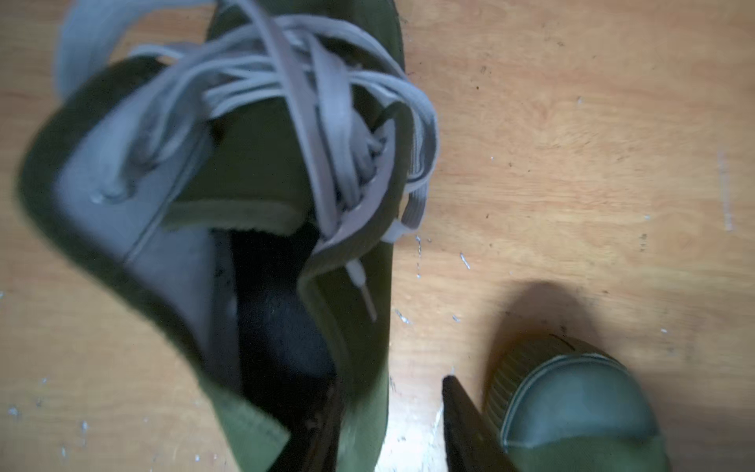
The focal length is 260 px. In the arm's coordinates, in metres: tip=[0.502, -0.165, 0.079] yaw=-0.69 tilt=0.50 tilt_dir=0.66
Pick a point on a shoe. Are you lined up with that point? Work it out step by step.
Shoe: at (567, 412)
Going straight down, the gripper lands at: (372, 328)
Gap right in the image ≈ 0.096 m
Gap up in the image ≈ -0.032 m
Image right, in the arm's axes = (cos(yaw), sin(yaw)) = (cos(-0.69), sin(-0.69)) = (0.771, -0.637)
Image up, in the arm's axes = (-sin(yaw), cos(yaw)) = (0.637, 0.771)
Move = gap right · image right + gap up · image up = 0.096 · (0.771, -0.637) + (-0.032) · (0.637, 0.771) = (0.054, -0.086) m
Goal = tip + move = (0.502, -0.165) + (0.054, -0.086) = (0.556, -0.251) m
Distance to move = √(0.054² + (-0.086)²) = 0.102 m
Lined up (within 0.02 m)? 0.102 ≥ 0.02, so no
